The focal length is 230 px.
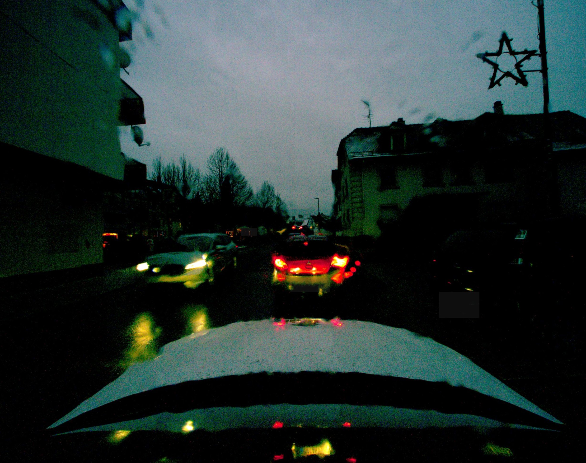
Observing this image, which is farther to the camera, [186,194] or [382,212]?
[382,212]

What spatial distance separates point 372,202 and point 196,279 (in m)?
13.5

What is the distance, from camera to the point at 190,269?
6.40 metres

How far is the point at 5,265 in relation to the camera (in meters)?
6.14

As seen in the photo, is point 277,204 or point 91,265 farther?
point 277,204

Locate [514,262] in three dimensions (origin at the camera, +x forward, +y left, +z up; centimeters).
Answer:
(258, -254, -35)

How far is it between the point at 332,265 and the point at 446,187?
1518 centimetres

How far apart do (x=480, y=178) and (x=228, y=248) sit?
17.4 metres

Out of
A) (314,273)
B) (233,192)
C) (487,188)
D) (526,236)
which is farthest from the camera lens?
(233,192)

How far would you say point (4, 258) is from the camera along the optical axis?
6.11 metres

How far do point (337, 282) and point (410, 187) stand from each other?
14082 mm

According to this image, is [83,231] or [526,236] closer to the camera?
[526,236]

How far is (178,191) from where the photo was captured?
12.9 m

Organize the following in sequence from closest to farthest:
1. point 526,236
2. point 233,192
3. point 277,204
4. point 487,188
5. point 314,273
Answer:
point 526,236
point 314,273
point 487,188
point 233,192
point 277,204

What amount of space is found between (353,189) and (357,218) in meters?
2.05

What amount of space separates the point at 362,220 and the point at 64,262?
50.4 ft

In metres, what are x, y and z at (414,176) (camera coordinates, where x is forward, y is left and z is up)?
(16.11, -8.65, 3.84)

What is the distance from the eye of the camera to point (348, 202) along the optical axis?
63.1 feet

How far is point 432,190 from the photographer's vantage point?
1601cm

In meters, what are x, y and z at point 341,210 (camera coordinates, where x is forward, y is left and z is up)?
(26.38, -5.57, 2.41)

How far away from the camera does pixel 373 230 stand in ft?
53.8

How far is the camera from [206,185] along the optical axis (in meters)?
25.6

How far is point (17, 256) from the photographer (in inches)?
252
